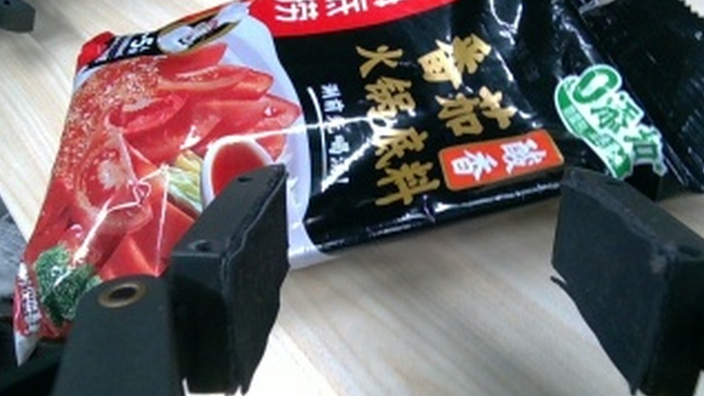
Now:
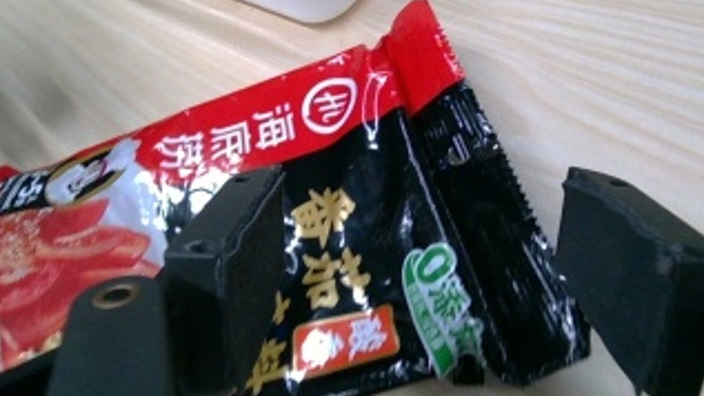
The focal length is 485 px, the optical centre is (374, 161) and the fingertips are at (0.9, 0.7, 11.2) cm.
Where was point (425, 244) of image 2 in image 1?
[581, 69]
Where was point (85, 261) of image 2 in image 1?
[209, 93]
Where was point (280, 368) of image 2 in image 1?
[431, 182]
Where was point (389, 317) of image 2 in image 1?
[545, 138]
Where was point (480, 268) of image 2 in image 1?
[648, 86]
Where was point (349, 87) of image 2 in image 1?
out of view
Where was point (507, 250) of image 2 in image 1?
[683, 62]
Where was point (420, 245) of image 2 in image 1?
[574, 72]
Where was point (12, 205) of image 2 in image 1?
[125, 53]
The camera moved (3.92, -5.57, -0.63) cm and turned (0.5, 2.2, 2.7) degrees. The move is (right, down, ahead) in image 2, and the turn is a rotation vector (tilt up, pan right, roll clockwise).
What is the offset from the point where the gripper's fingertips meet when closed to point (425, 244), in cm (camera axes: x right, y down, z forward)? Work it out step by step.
Same point in image 1: (581, 69)
Lens distortion: small
Without the rotation = (581, 69) rotated by (-0.5, -2.2, -2.7) degrees = (555, 66)
Shift in y = 66 − 244 = -178 px
Pixels from centre = 66 − 161 = -95 px
Depth = (focal length × move down − pixels from centre × move ahead) / shift = (485 × (-5.57) − (-95) × (-0.63)) / (-178) = (-2701.45 − 59.85) / (-178) = -2761.3 / (-178) = 15.5 cm
Right of the camera = (x − centre x) × depth / focal length = (425 − 374) × 15.5 / 485 = 1.6 cm
Down from the camera = (y − centre y) × depth / focal length = (244 − 161) × 15.5 / 485 = 2.7 cm
From the fingertips = (right, down, depth) − fingertips = (1.6, 2.7, 15.5) − (0.9, 0.7, 11.2) = (0.7, 2.0, 4.3) cm
Between the fingers? no
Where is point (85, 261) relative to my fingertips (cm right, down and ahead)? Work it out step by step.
Same point in image 1: (209, 93)
Lens distortion: small
Without the rotation = (209, 93) rotated by (-0.5, -2.2, -2.7) degrees = (185, 105)
Shift in y = 105 − 261 = -156 px
Pixels from centre = 105 − 161 = -56 px
Depth = (focal length × move down − pixels from centre × move ahead) / shift = (485 × (-5.57) − (-56) × (-0.63)) / (-156) = (-2701.45 − 35.28) / (-156) = -2736.73 / (-156) = 17.5 cm
Right of the camera = (x − centre x) × depth / focal length = (85 − 374) × 17.5 / 485 = -10.4 cm
Down from the camera = (y − centre y) × depth / focal length = (261 − 161) × 17.5 / 485 = 3.6 cm
From the fingertips = (right, down, depth) − fingertips = (-10.4, 3.6, 17.5) − (0.9, 0.7, 11.2) = (-11.3, 2.9, 6.3) cm
Between the fingers? no
